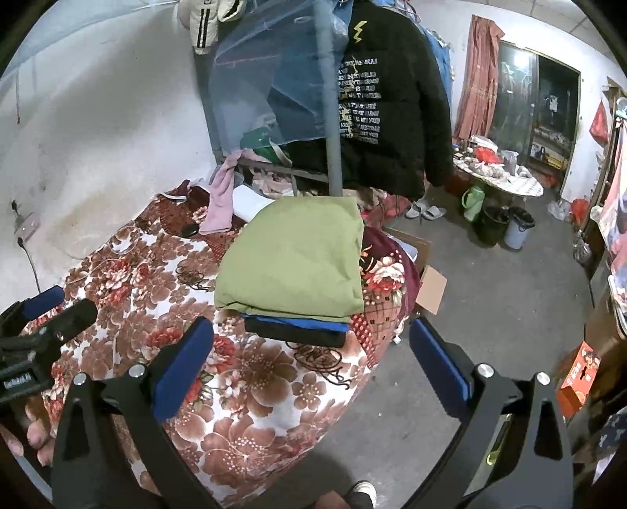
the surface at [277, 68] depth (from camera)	65 cm
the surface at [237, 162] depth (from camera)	113 cm
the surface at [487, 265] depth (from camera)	144 cm
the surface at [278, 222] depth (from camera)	59 cm
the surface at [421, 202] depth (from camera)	210 cm
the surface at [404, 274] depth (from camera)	66 cm
